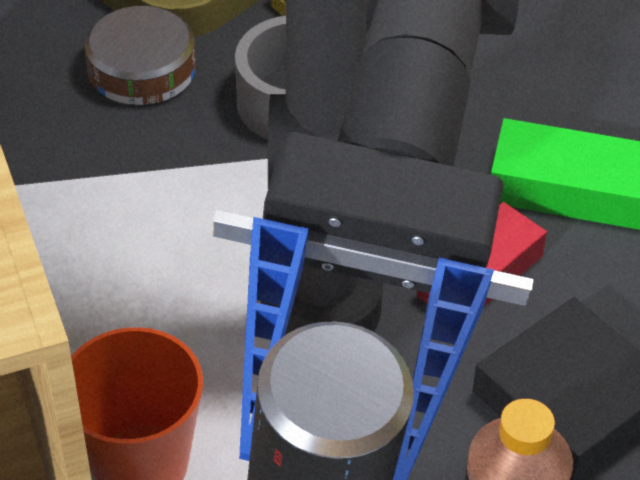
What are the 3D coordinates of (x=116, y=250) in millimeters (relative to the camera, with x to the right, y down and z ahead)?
(-146, 8, 1175)

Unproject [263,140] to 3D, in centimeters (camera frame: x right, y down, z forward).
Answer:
(-4.3, -7.6, 125.1)

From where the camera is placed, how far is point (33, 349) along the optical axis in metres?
0.756

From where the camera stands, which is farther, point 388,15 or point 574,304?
point 574,304

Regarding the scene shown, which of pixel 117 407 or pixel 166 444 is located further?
pixel 117 407

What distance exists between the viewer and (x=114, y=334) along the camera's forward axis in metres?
1.016

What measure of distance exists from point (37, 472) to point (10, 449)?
0.026 meters

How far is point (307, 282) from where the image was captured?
108.3 centimetres

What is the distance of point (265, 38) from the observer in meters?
1.269

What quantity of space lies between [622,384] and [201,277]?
30.3 cm

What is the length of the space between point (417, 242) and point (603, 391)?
17.37 inches

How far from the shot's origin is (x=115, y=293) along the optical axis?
1149 mm

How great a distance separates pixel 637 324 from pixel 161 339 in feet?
1.115

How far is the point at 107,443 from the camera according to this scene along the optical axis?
38.02 inches

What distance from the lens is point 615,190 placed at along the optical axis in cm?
117.7

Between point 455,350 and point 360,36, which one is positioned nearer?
point 455,350

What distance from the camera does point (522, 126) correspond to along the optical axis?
1219 mm
